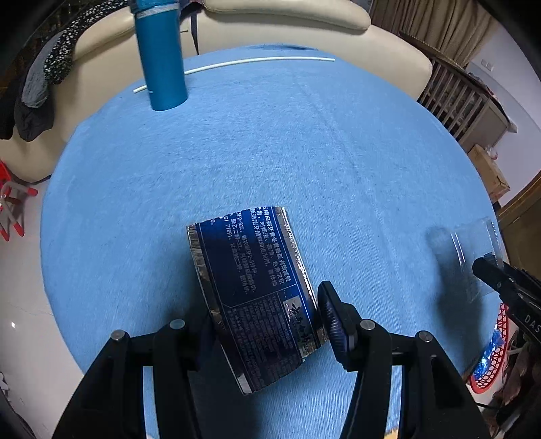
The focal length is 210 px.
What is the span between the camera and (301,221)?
0.543ft

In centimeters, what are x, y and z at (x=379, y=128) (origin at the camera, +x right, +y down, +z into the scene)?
(16.7, -15.8, 25.6)

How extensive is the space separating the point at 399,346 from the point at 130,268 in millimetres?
174

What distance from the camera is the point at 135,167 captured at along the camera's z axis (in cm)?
17.9

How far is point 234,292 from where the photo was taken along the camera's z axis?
3.26 inches

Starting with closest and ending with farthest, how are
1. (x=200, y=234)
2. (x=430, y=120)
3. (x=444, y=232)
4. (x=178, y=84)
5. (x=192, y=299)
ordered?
(x=200, y=234) < (x=192, y=299) < (x=444, y=232) < (x=178, y=84) < (x=430, y=120)

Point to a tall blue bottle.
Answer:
[162, 57]

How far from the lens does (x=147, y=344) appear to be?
61 millimetres

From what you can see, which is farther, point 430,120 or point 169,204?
point 430,120

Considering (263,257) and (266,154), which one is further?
(266,154)

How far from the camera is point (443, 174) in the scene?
0.761ft

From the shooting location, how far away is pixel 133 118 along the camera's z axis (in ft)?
0.739

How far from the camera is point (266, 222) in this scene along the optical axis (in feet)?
0.311

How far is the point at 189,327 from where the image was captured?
2.73 inches

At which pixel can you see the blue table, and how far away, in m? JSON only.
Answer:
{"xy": [271, 152], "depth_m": 0.200}

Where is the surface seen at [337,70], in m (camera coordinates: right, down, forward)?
(0.173, -0.410, 0.387)

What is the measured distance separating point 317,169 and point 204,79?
0.290 m

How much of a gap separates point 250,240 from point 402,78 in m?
0.864

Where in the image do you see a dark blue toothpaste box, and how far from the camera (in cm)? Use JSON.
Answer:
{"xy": [257, 290], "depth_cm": 8.5}

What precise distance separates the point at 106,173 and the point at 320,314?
24.7cm

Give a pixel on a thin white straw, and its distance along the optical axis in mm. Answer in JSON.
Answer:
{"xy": [254, 59], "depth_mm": 353}
